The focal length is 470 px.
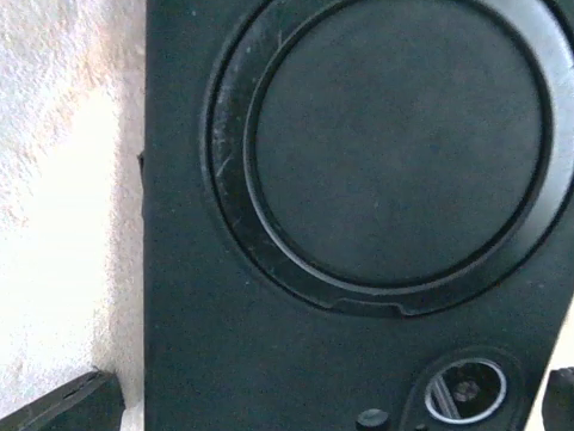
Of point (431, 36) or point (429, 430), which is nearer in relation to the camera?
point (431, 36)

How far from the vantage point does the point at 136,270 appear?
8.7cm

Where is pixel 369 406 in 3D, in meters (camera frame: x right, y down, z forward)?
(0.016, 0.037, 0.088)

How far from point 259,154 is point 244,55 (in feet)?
0.05

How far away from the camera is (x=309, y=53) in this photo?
6.6cm

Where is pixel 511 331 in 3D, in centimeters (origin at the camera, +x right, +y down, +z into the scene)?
(4.1, 2.1, 8.2)

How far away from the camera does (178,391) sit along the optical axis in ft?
0.29

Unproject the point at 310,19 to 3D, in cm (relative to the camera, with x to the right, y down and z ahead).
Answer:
(0.3, -2.7, 6.4)

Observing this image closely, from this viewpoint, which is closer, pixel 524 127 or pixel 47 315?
pixel 524 127

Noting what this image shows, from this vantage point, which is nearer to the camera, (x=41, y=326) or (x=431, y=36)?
(x=431, y=36)

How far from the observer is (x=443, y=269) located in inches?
3.05

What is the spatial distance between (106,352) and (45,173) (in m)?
0.04

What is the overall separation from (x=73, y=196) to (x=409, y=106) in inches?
2.28

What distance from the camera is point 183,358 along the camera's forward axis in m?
0.08

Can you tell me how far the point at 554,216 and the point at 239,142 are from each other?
5.3 centimetres

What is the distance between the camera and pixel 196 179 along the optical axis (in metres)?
0.07

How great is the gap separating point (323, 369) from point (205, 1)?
0.207 feet

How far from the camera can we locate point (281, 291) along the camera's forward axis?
0.08 meters

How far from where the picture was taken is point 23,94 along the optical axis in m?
0.08

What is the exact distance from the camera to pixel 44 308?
9.1cm

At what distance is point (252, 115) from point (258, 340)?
0.04m
